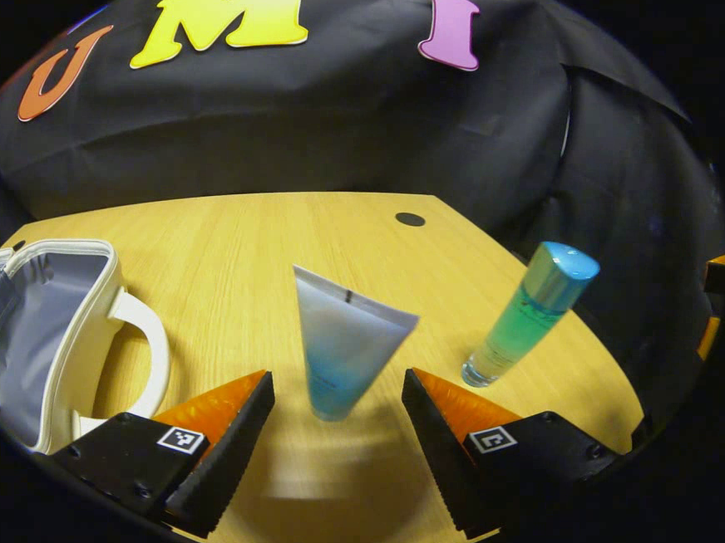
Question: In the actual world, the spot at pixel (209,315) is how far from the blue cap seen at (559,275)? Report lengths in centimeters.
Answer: ~24.8 centimeters

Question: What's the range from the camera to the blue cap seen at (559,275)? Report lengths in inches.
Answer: ~4.1 inches

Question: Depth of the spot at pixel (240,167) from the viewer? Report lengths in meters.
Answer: ~0.396 meters

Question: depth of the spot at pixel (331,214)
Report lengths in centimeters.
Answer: ~39.2 centimeters

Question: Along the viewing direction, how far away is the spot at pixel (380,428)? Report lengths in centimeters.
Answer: ~14.0 centimeters

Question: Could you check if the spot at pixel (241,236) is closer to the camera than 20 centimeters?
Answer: no

